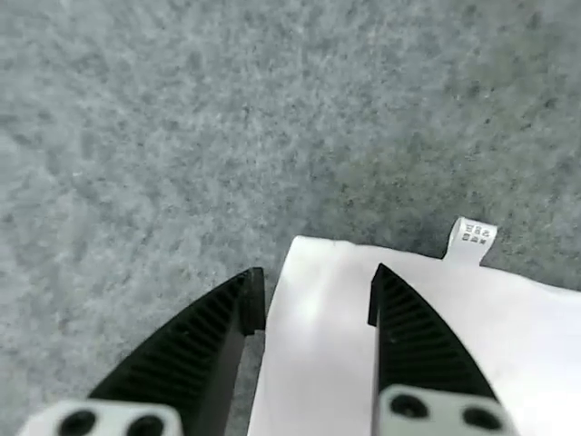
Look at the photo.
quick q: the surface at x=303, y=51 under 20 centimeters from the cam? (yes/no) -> Yes.
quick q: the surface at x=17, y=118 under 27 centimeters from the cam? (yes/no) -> Yes.
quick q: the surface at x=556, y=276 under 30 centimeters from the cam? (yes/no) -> Yes.
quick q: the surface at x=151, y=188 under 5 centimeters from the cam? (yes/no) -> No.
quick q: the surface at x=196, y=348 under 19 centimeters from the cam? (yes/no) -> Yes.
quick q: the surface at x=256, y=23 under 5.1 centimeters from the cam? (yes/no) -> No.
